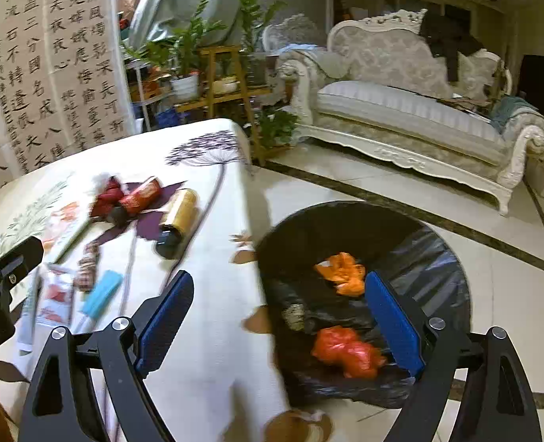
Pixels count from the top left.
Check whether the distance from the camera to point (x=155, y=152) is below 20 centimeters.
No
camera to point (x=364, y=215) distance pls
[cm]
35.5
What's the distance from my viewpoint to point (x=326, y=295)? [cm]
32.0
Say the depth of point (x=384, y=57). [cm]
148.1
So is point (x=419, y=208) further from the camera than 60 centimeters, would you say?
Yes
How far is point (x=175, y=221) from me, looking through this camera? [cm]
19.8
